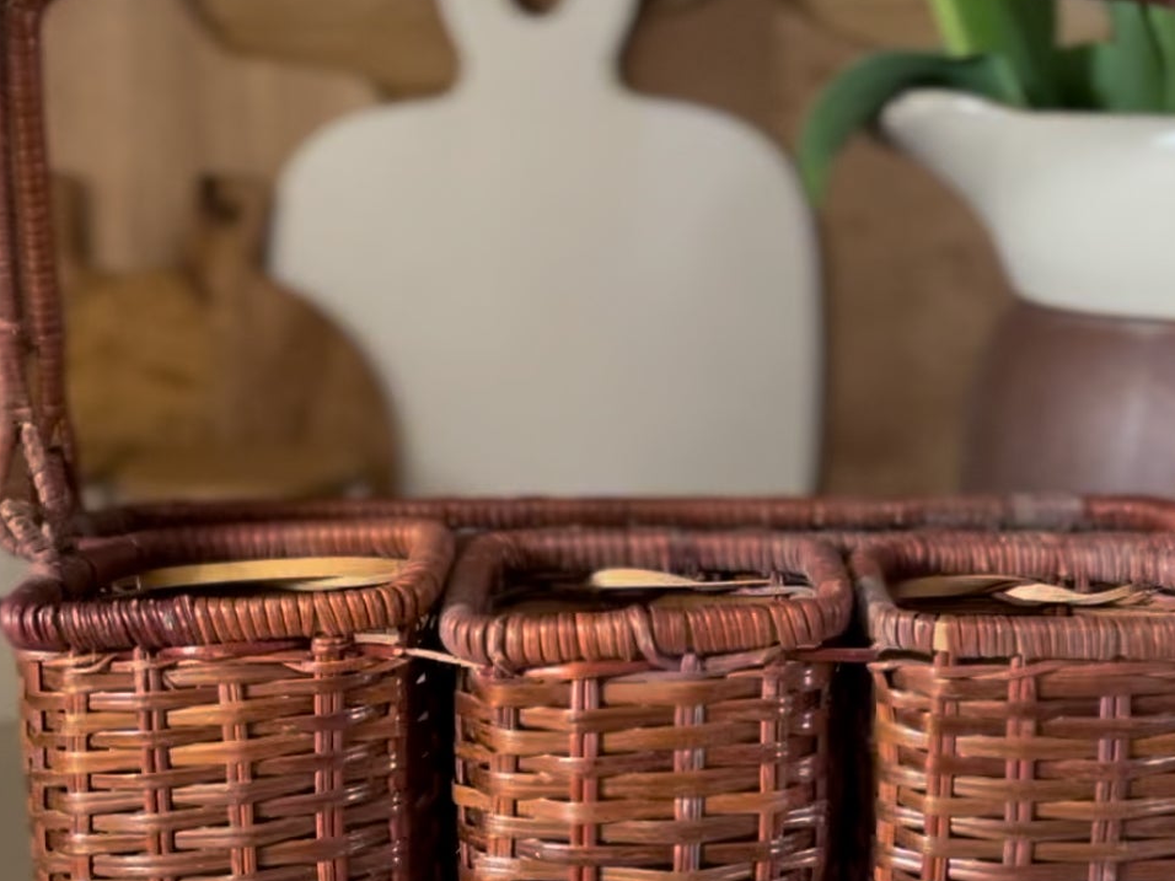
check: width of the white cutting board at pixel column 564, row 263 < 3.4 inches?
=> No
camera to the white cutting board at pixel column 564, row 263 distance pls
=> Maybe 35.9 inches.
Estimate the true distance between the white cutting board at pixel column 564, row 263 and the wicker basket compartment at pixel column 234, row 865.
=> About 15.5 inches.
